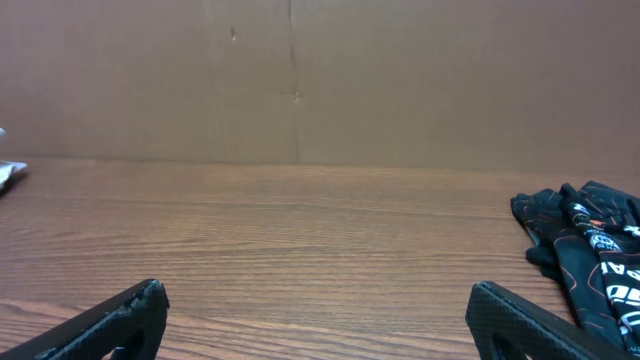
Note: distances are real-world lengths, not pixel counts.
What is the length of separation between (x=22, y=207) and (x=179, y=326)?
0.412 meters

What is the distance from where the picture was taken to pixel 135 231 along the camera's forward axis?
0.450m

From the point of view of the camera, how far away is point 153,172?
63.0cm

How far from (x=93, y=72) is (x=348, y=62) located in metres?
0.480

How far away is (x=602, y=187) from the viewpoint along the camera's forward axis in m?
0.492

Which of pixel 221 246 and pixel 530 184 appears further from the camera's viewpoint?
pixel 530 184

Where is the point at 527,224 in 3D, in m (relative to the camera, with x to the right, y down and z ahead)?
(0.278, 0.061, 0.425)

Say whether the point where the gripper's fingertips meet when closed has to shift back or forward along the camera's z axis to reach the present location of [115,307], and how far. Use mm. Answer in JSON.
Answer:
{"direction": "back", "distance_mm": 22}

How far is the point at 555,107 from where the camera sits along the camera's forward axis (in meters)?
0.534

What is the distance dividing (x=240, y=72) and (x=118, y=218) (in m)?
0.310

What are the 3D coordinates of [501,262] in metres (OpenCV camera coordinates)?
(0.215, 0.098, 0.375)

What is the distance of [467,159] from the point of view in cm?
59.3

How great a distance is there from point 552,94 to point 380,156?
29.6 centimetres

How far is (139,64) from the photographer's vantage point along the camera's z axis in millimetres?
590

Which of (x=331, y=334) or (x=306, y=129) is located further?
(x=306, y=129)

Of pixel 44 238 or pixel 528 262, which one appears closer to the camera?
pixel 528 262

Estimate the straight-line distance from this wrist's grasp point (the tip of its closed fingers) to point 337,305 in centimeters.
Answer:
24.9

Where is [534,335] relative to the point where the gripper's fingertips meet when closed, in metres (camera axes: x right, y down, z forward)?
(0.046, -0.002, -0.027)

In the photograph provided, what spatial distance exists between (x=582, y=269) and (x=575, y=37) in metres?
0.376

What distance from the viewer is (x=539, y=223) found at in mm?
407

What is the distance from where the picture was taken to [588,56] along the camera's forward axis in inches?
19.48

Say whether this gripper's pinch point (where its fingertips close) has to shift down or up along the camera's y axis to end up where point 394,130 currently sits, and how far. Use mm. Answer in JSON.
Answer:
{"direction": "up", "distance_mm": 122}

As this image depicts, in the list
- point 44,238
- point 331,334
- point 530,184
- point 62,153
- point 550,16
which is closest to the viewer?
point 331,334

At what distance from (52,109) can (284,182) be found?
1.675 ft

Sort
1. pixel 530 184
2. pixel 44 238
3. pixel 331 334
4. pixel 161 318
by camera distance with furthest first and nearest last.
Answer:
1. pixel 530 184
2. pixel 44 238
3. pixel 331 334
4. pixel 161 318

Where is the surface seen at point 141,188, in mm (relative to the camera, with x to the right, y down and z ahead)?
(-309, 18, 568)

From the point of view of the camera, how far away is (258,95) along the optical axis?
58.9 cm
